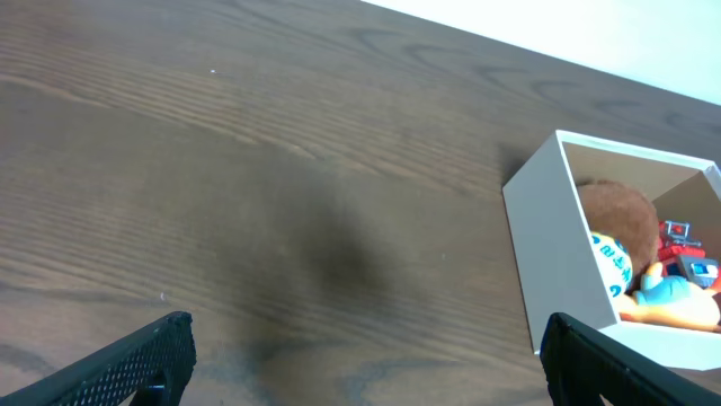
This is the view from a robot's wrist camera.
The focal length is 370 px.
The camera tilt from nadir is 34°.
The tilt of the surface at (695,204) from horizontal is 89°.
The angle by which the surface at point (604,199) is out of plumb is 57°.
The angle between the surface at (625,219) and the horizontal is 32°.
